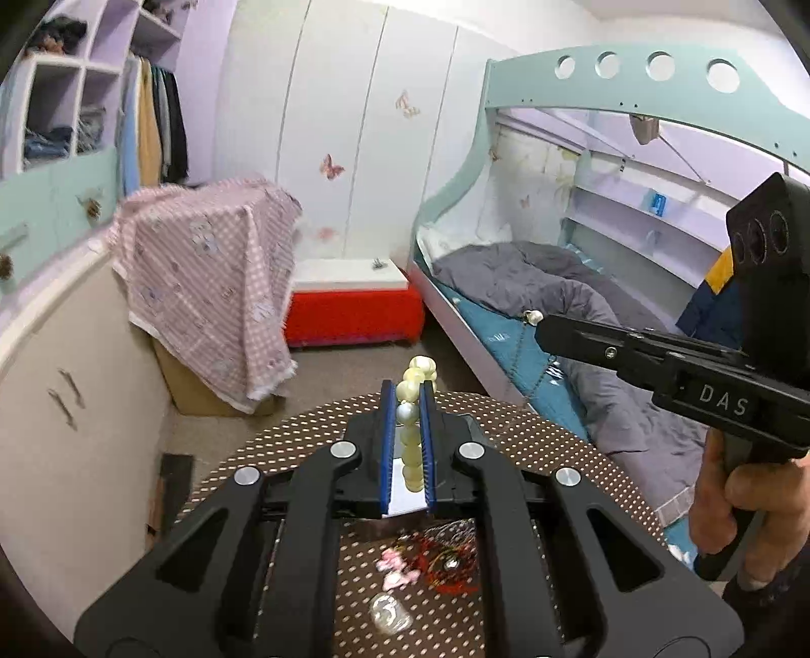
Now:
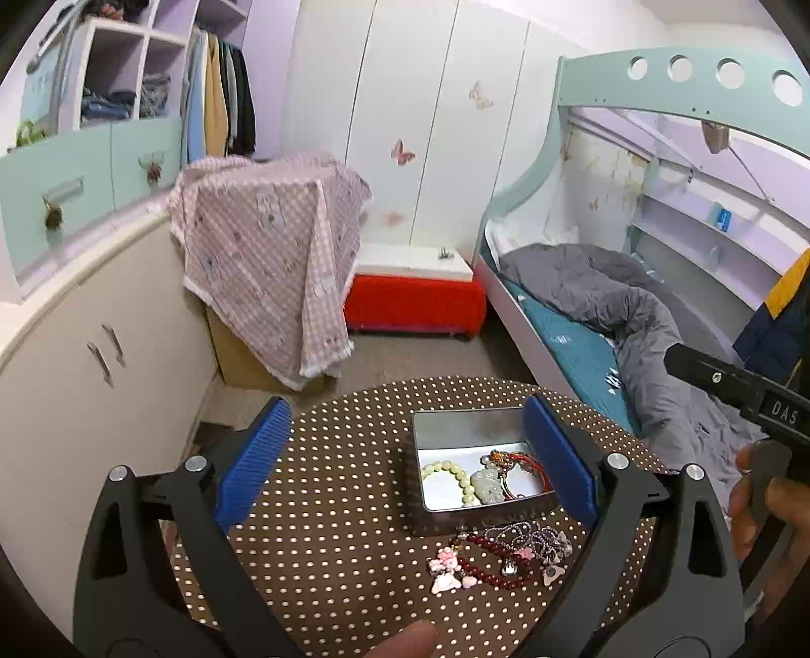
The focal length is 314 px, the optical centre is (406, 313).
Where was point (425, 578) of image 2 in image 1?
[376, 577]
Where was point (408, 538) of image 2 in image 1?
[355, 543]
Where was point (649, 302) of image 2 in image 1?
[584, 292]
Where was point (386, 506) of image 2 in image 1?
hidden
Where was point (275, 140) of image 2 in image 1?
[207, 164]
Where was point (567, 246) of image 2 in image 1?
[500, 245]
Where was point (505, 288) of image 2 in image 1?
[440, 292]
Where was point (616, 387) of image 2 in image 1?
[558, 378]
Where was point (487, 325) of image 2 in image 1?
[427, 330]
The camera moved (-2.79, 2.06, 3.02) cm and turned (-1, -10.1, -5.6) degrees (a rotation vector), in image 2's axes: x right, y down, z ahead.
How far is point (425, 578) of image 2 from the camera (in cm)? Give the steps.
Match in image 1: (376, 577)
Lens distortion: too large to triangulate
Depth by eye ≈ 18.0 cm
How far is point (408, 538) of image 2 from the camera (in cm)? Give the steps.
Match in image 1: (355, 543)
Lens distortion: too large to triangulate
Depth by eye ≈ 21.2 cm
